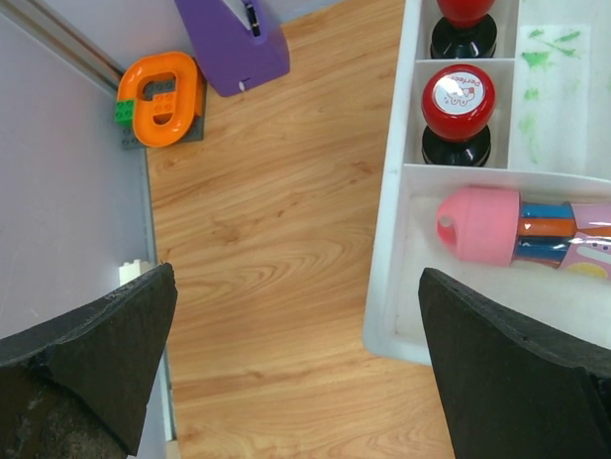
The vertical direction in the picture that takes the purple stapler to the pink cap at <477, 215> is down.
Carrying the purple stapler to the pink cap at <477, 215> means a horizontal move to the right in the frame.
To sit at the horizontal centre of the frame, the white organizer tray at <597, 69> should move left.
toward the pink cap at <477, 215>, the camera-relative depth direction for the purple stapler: closer
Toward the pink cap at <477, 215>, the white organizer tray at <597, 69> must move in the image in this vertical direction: down.
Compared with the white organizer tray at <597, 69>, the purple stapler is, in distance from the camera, farther.
